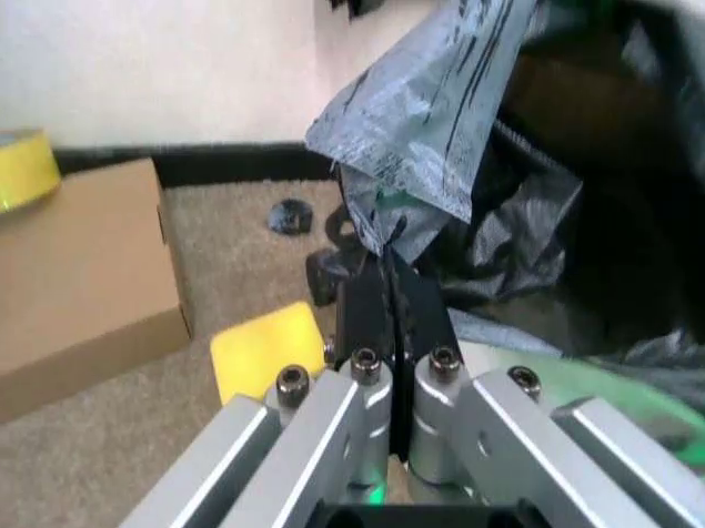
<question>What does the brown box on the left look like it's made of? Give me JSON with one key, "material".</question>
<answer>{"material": "cardboard"}</answer>
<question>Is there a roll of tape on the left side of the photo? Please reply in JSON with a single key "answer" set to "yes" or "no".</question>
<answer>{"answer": "yes"}</answer>
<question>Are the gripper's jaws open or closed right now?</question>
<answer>closed</answer>
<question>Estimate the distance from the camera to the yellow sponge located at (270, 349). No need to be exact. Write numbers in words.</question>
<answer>Thirty-eight centimetres</answer>
